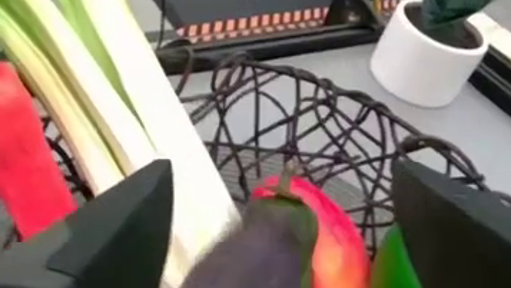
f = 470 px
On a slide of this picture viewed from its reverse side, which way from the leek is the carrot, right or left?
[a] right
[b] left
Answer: a
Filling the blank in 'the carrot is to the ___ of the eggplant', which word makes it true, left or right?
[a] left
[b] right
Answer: a
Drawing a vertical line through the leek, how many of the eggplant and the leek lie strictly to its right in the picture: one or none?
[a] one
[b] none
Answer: a
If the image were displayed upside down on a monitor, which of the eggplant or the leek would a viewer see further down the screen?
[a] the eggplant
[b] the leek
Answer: b
